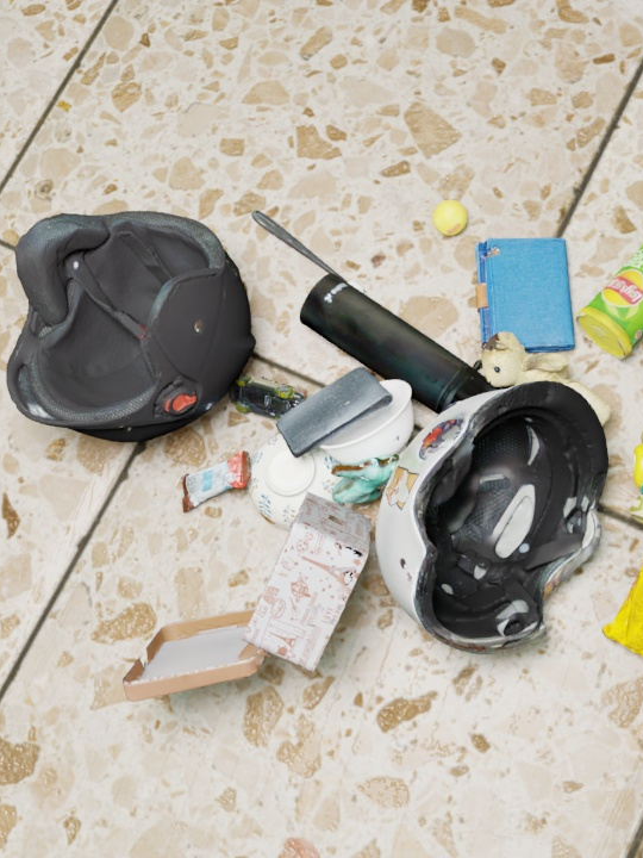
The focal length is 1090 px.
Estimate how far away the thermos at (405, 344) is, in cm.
121.7
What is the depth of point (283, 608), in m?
1.024
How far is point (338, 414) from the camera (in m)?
1.158
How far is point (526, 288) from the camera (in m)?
1.204
